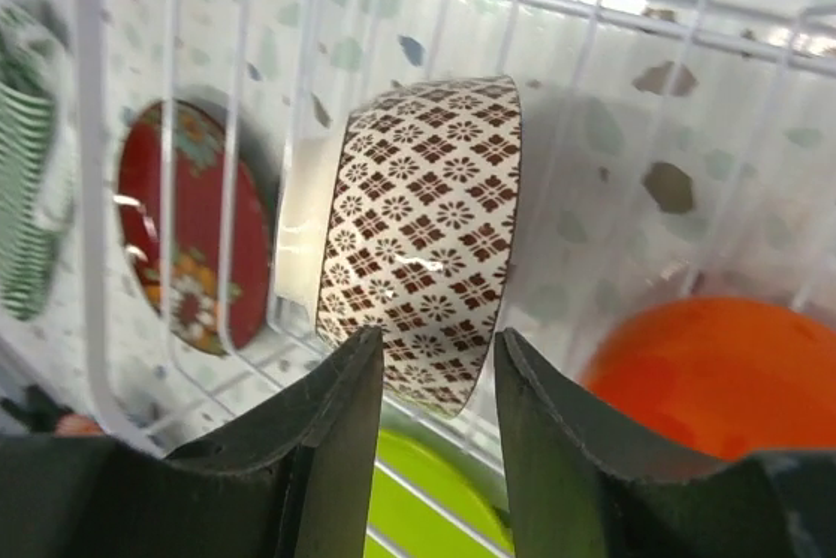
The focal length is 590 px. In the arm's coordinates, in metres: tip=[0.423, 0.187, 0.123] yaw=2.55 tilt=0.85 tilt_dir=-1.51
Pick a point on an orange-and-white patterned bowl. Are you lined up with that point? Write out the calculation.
Orange-and-white patterned bowl: pixel (407, 243)
Where the gripper would land if lowered vertically: (435, 338)
Gap right in the image: about -0.006 m
Gap up in the image: about 0.025 m
Image right, in the arm's axes = (cos(yaw), sin(yaw)) = (cos(2.55), sin(2.55)) = (-0.830, 0.558)
Image up, in the arm's axes = (-sin(yaw), cos(yaw)) = (-0.558, -0.830)
Move = gap right * image right + gap up * image up = -0.006 * (-0.830, 0.558) + 0.025 * (-0.558, -0.830) = (-0.009, -0.024) m
New position = tip + move = (0.423, 0.187) + (-0.009, -0.024) = (0.414, 0.163) m
Distance to move = sqrt((-0.009)^2 + (-0.024)^2) = 0.026 m
Lined up (within 0.02 m)? 0.026 >= 0.02, so no
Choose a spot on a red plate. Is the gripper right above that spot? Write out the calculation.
Red plate: pixel (198, 135)
Where the gripper would land if lowered vertically: (435, 338)
Gap right in the image: about -0.238 m
Gap up in the image: about 0.047 m
Image right, in the arm's axes = (cos(yaw), sin(yaw)) = (cos(2.55), sin(2.55)) = (-0.830, 0.558)
Image up, in the arm's axes = (-sin(yaw), cos(yaw)) = (-0.558, -0.830)
Move = gap right * image right + gap up * image up = -0.238 * (-0.830, 0.558) + 0.047 * (-0.558, -0.830) = (0.171, -0.172) m
New position = tip + move = (0.423, 0.187) + (0.171, -0.172) = (0.594, 0.015) m
Distance to move = sqrt(0.171^2 + (-0.172)^2) = 0.243 m
Lined up (within 0.02 m)? 0.243 >= 0.02, so no
